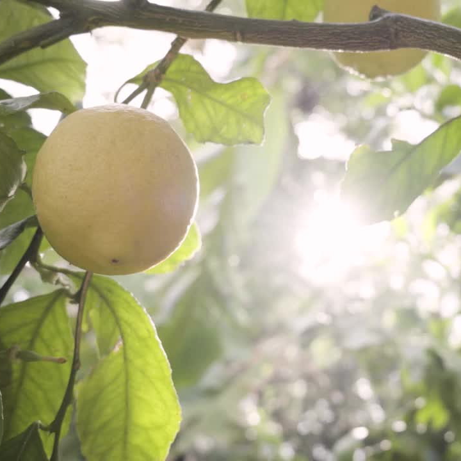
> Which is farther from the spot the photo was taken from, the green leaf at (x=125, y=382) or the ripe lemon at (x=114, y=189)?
green leaf
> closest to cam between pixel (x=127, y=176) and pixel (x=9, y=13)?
pixel (x=127, y=176)
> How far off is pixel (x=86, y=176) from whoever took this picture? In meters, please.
0.354
